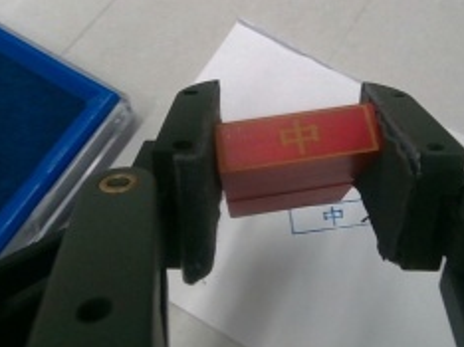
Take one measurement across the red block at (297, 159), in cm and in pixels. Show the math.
Physical size ≈ 2.9 cm
Edges: (221, 171), (378, 148)
Size in pixels = √((378 − 221)² + (171 − 148)²) = 159 px
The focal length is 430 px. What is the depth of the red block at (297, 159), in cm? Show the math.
Distance = focal length × physical size / size in pixels = 430 × 2.9 / 159 = 7.8 cm
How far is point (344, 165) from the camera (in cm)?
8.4
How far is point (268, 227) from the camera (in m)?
0.151
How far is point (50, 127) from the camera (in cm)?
14.5
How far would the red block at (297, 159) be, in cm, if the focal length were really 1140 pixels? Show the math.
Distance = focal length × physical size / size in pixels = 1140 × 2.9 / 159 = 20.8 cm
